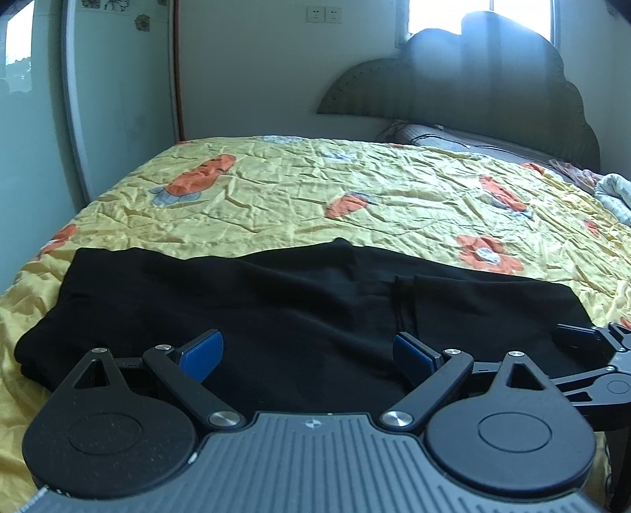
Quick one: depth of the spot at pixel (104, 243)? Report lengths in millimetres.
It's 306mm away.
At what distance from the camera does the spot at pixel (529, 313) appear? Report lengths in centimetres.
Roughly 23.9cm.
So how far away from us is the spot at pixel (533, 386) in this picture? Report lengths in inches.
Approximately 2.7in.
